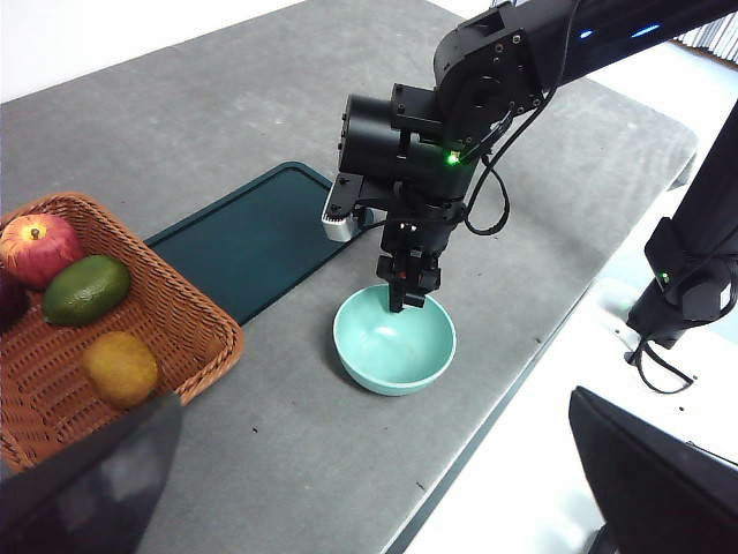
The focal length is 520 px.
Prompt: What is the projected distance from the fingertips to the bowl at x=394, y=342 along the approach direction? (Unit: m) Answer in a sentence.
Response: For the fingertips to be even with the bowl at x=394, y=342, the arm must advance 0.393 metres.

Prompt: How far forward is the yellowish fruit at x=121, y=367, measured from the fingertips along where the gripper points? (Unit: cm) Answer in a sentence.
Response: For the fingertips to be even with the yellowish fruit at x=121, y=367, the arm must advance 28.9 centimetres.

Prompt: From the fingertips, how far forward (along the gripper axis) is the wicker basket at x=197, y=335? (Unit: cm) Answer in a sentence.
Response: In the gripper's forward direction, the gap from the tips to the wicker basket at x=197, y=335 measures 34.8 centimetres.

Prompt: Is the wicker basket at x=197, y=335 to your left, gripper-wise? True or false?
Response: true

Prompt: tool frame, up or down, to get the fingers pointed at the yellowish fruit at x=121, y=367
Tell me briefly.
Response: Move down.

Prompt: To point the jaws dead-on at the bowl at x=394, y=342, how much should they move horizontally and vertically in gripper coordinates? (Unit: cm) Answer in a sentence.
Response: It's 1.7 centimetres right and 18.9 centimetres down in the gripper's frame.

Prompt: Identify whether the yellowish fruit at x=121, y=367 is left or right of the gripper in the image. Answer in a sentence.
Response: With respect to the fingers, the yellowish fruit at x=121, y=367 is located on the left.

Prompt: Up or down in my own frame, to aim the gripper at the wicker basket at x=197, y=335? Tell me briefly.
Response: It's down in the gripper's frame.

